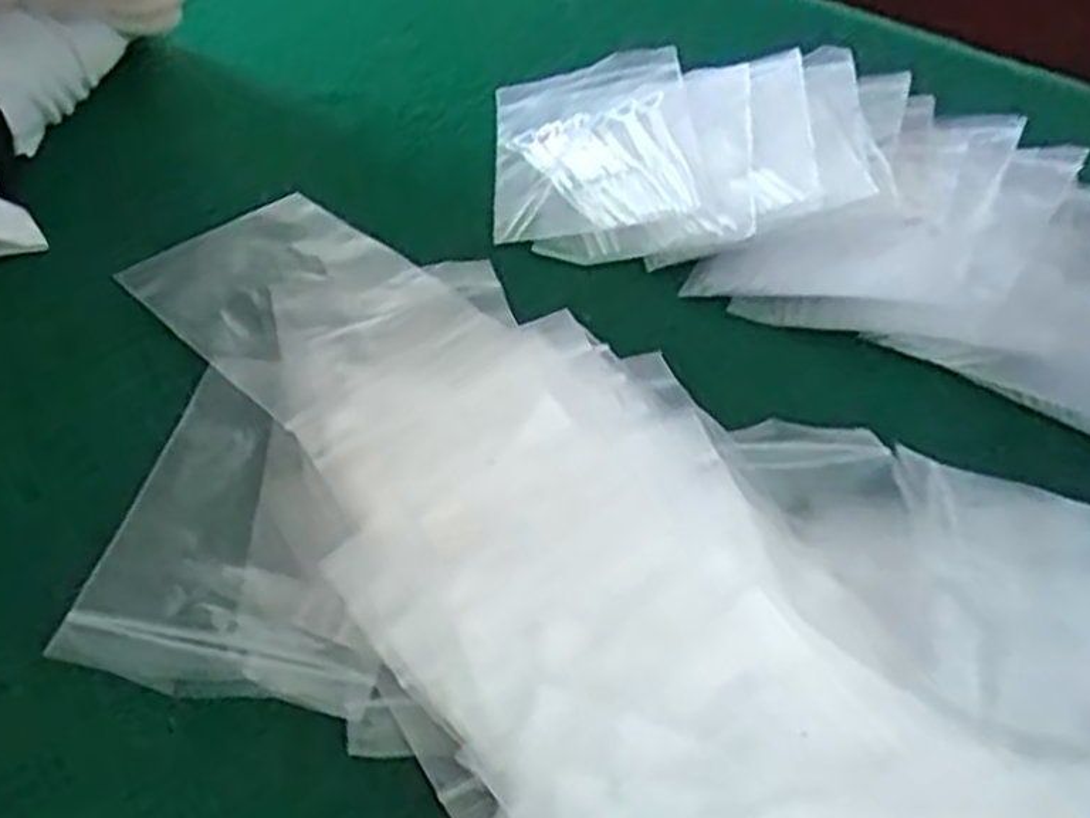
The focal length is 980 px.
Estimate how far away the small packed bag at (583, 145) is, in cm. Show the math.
Opposite edges: (495, 148), (697, 148)
Physical span ≈ 8.5 cm
Span in pixels = 697 - 495 = 202 px
Depth = focal length · physical span / span in pixels = 980 · 8.5 / 202 = 41.2 cm
